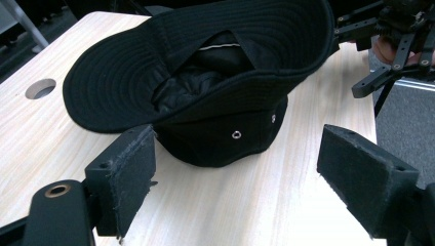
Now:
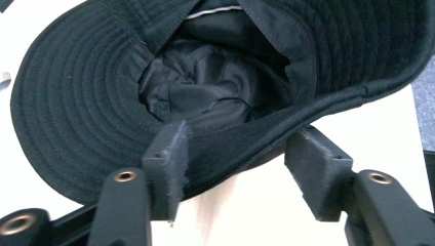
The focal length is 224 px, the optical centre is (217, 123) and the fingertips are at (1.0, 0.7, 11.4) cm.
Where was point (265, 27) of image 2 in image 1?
[253, 58]
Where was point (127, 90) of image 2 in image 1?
[144, 93]
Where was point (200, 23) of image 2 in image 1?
[209, 54]
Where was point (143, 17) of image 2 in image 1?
[167, 46]
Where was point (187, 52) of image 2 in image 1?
[196, 75]
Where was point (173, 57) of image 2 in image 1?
[185, 78]
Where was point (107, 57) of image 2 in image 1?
[134, 69]
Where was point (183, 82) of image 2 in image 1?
[188, 96]
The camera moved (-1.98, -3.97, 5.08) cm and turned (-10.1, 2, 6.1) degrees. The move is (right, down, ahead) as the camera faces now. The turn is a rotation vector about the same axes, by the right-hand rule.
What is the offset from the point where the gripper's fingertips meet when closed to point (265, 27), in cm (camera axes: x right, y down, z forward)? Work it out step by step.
Match in image 1: (253, 58)
Lens distortion: small
Corrected for the turn = (253, 58) rotated by (10.1, -2, -6.1) degrees = (238, 9)
Shift in x = 238 - 265 = -27 px
Pixels from centre = 238 - 217 = 21 px
Depth = (focal length × move right - pixels from centre × move ahead) / shift = (224 × (-1.98) - 21 × 5.08) / (-27) = (-443.52 - 106.68) / (-27) = -550.2 / (-27) = 20.4 cm
Right of the camera = (x - centre x) × depth / focal length = (265 - 217) × 20.4 / 224 = 4.4 cm
Down from the camera = (y - centre y) × depth / focal length = (27 - 123) × 20.4 / 224 = -8.7 cm
From the fingertips = (right, down, depth) - fingertips = (4.4, -8.7, 20.4) - (1.0, 0.7, 11.4) = (3.4, -9.4, 9.0) cm
Between the fingers? no
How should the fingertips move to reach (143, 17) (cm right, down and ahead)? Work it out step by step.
Match in image 1: (167, 46)
Lens distortion: small
Corrected for the turn = (167, 46) rotated by (10.1, -2, -6.1) degrees = (143, 5)
Shift in y = 5 - 17 = -12 px
Pixels from centre = 5 - 123 = -118 px
Depth = (focal length × move down - pixels from centre × move ahead) / shift = (224 × (-3.97) - (-118) × 5.08) / (-12) = (-889.28 - (-599.44)) / (-12) = -289.84 / (-12) = 24.2 cm
Right of the camera = (x - centre x) × depth / focal length = (143 - 217) × 24.2 / 224 = -8.0 cm
Down from the camera = (y - centre y) × depth / focal length = (17 - 123) × 24.2 / 224 = -11.5 cm
From the fingertips = (right, down, depth) - fingertips = (-8.0, -11.5, 24.2) - (1.0, 0.7, 11.4) = (-9.0, -12.2, 12.8) cm
Between the fingers? no
